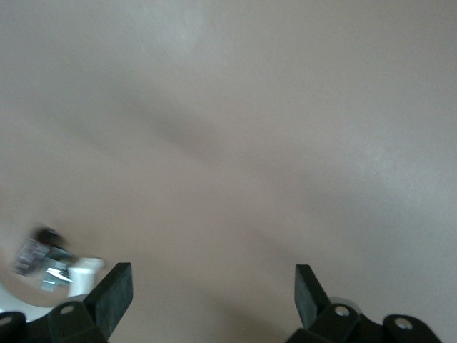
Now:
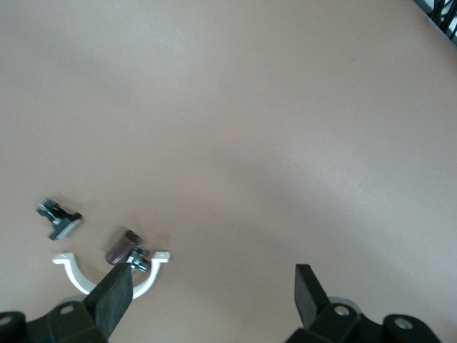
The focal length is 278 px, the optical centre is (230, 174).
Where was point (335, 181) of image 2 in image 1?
[341, 147]
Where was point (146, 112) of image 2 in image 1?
[41, 55]
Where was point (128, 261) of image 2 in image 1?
[44, 270]
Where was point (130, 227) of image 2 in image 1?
[47, 223]
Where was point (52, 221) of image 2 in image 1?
out of view
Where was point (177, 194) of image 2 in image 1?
[100, 175]
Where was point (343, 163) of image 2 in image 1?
[354, 117]
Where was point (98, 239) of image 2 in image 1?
[10, 239]
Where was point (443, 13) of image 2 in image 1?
out of view
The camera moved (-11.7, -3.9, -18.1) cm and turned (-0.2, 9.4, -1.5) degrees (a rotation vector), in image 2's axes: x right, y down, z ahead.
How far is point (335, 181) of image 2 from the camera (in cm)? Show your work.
Match in image 1: (341, 147)
Lens distortion: small
Corrected for the turn = (341, 147) rotated by (0.2, -9.4, 1.5) degrees = (292, 150)
Shift in x = 292 − 335 = -43 px
Pixels from centre = 292 − 230 = 62 px
Depth = (focal length × move right − pixels from centre × move ahead) ÷ shift = (278 × (-11.7) − 62 × (-18.1)) ÷ (-43) = (-3252.6 − (-1122.2)) ÷ (-43) = -2130.4 ÷ (-43) = 49.5 cm
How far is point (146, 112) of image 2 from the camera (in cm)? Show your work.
Match in image 1: (41, 55)
Lens distortion: small
Corrected for the turn = (41, 55) rotated by (0.2, -9.4, 1.5) degrees = (-31, 31)
Shift in x = -31 − 146 = -177 px
Pixels from centre = -31 − 230 = -261 px
Depth = (focal length × move right − pixels from centre × move ahead) ÷ shift = (278 × (-11.7) − (-261) × (-18.1)) ÷ (-177) = (-3252.6 − 4724.1) ÷ (-177) = -7976.7 ÷ (-177) = 45.1 cm
